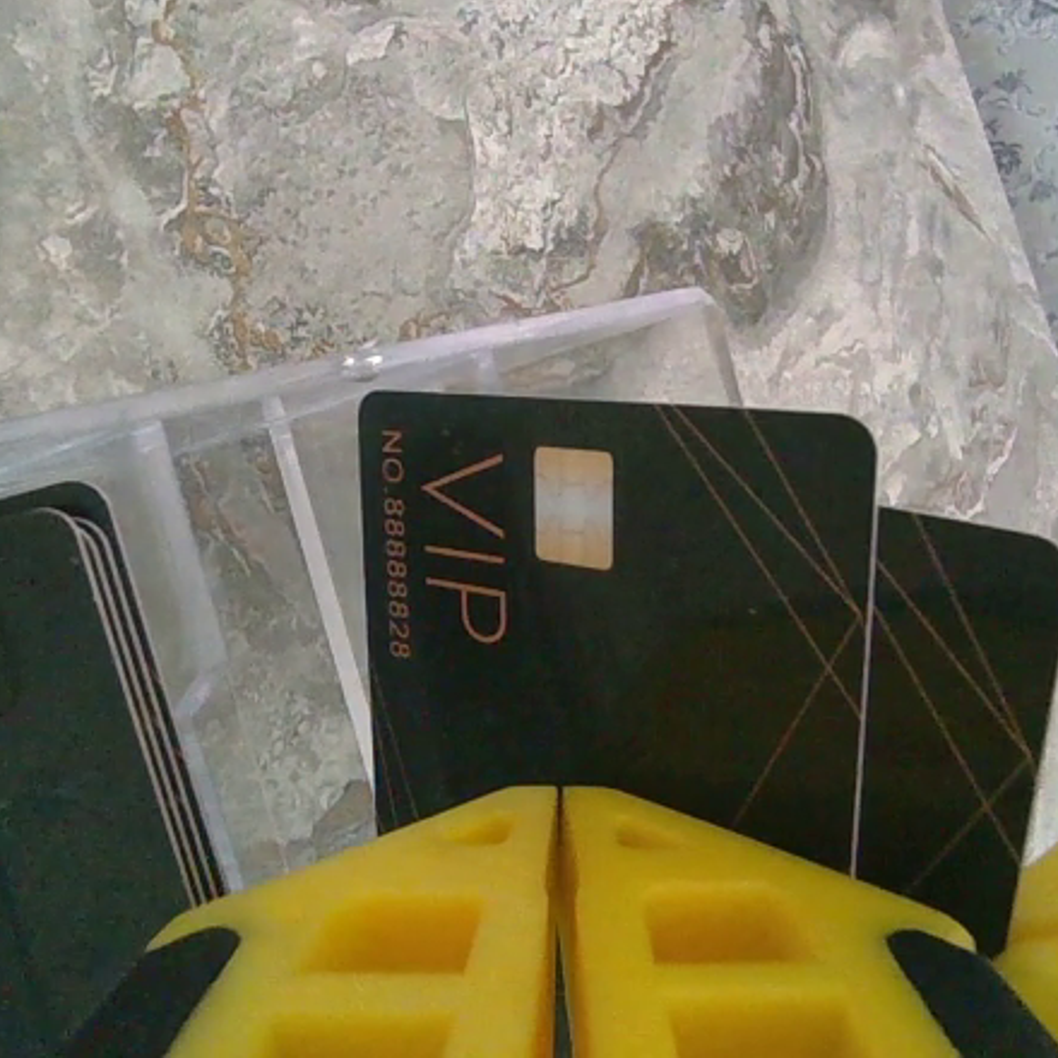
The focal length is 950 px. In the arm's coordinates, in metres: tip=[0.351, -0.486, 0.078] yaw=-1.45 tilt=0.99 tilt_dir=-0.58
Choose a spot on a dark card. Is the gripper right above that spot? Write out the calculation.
Dark card: at (619, 590)
Going straight down, the gripper lands at: (561, 837)
Error right in the picture ~ -0.008 m, ignoring height (the point only appears right of the landing spot because of the viewpoint)
Error up in the picture ~ 0.022 m
Picture right, in the arm's axes = (cos(yaw), sin(yaw)) = (cos(-1.45), sin(-1.45)) = (0.121, -0.993)
Picture up, in the arm's axes = (-sin(yaw), cos(yaw)) = (0.993, 0.121)
Move = error right * picture right + error up * picture up = -0.008 * (0.121, -0.993) + 0.022 * (0.993, 0.121) = (0.021, 0.011) m
Goal = tip + move = (0.351, -0.486) + (0.021, 0.011) = (0.372, -0.475) m
Length of the move = sqrt(0.021**2 + 0.011**2) = 0.024 m
Lined up (within 0.02 m)? 0.024 >= 0.02, so no
